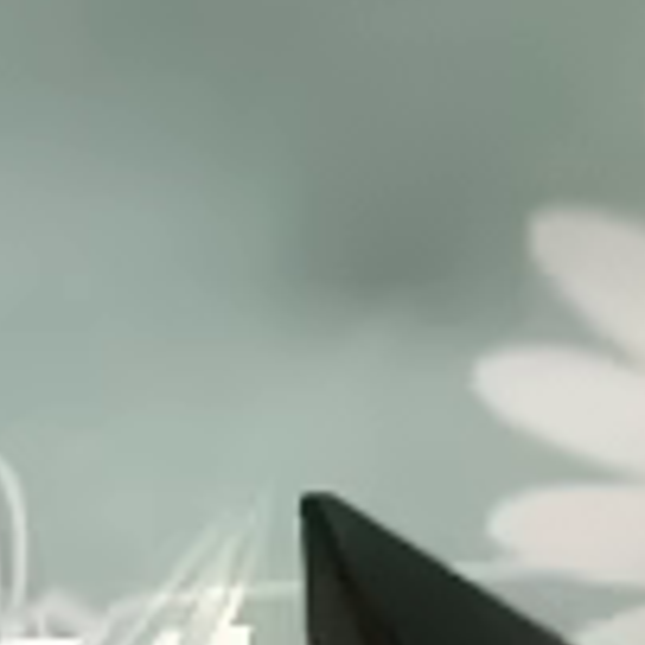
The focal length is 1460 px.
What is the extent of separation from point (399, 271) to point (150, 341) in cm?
4.0

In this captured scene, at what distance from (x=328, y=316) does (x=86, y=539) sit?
0.059 m

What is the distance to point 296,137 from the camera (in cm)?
18.9

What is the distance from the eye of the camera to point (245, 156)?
193 mm

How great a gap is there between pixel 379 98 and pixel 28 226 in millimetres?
57

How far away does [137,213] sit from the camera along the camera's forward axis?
0.202 meters

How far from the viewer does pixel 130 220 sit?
202 mm

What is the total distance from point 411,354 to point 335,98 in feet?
0.117

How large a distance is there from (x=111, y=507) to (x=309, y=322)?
48 mm

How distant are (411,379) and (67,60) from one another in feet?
0.207

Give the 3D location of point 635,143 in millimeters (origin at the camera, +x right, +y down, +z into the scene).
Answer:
(36, -21, 175)

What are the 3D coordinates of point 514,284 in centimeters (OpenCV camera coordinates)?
(2.4, -0.5, 18.8)

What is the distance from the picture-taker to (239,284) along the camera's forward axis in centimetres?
20.1

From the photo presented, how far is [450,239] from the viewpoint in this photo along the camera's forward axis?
188mm

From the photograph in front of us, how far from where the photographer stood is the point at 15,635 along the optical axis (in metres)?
0.240

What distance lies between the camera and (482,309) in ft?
0.626

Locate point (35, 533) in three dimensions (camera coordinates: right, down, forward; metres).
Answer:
(-0.045, 0.034, 0.231)

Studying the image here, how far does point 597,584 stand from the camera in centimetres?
20.1
